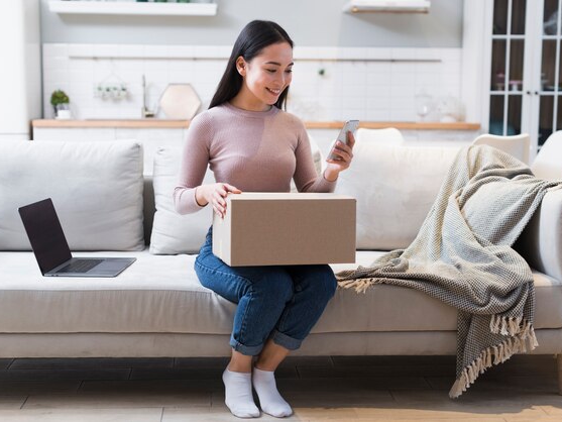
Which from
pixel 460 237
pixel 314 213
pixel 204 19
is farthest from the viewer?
pixel 204 19

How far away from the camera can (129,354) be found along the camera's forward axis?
2.48m

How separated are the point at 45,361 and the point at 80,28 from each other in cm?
367

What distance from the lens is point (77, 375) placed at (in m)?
2.77

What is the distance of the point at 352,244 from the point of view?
2284 mm

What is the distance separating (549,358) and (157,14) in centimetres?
401

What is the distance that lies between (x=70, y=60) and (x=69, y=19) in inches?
11.5

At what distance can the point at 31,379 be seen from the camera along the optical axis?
107 inches

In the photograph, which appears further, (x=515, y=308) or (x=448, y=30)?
(x=448, y=30)

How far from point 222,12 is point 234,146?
12.5 ft

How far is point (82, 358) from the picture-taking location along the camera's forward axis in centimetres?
296

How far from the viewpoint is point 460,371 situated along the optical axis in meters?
2.53

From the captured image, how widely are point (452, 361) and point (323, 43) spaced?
370 cm

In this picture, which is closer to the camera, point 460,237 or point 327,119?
point 460,237

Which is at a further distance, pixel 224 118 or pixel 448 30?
pixel 448 30

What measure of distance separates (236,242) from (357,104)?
4.22m

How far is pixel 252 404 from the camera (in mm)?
2386

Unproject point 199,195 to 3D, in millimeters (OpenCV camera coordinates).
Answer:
(-240, -46, 2386)

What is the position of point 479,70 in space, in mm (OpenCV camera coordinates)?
(1437, -1018, 5912)

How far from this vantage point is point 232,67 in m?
2.53

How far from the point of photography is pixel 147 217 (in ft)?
10.8

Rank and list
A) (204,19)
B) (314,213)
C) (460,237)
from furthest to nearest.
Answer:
(204,19) → (460,237) → (314,213)

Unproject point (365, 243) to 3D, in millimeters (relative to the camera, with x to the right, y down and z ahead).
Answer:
(328, 127, 3158)
